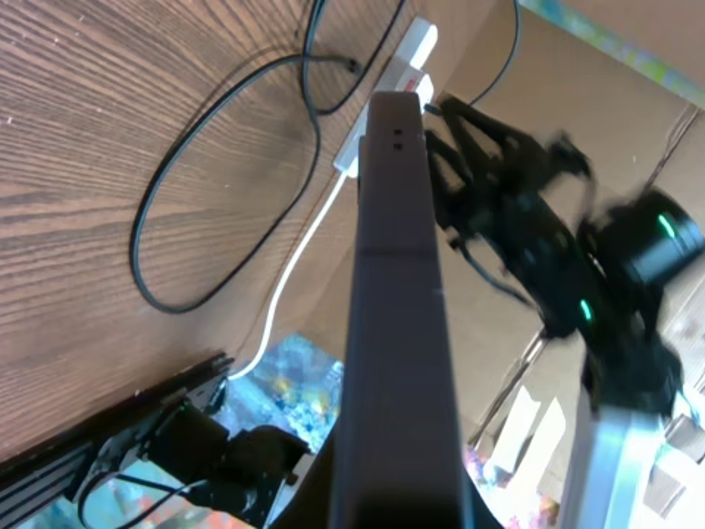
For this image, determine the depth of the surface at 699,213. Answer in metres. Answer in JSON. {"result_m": 0.865}
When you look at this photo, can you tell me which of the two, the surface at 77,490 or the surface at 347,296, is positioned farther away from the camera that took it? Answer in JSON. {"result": "surface at 347,296"}
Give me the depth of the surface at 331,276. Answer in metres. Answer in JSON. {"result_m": 1.007}
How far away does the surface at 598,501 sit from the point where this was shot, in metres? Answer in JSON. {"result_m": 0.370}
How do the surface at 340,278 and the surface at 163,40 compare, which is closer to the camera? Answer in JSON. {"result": "surface at 163,40"}
